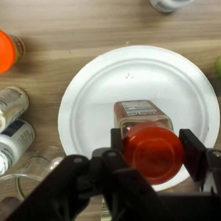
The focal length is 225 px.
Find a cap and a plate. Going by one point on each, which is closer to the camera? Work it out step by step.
Cap: pixel (153, 158), depth ≈ 15.0 cm
Plate: pixel (94, 101), depth ≈ 31.6 cm
Depths: 15.0 < 31.6
Closer: cap
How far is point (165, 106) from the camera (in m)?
0.316
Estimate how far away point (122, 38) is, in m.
0.290
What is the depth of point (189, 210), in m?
0.086
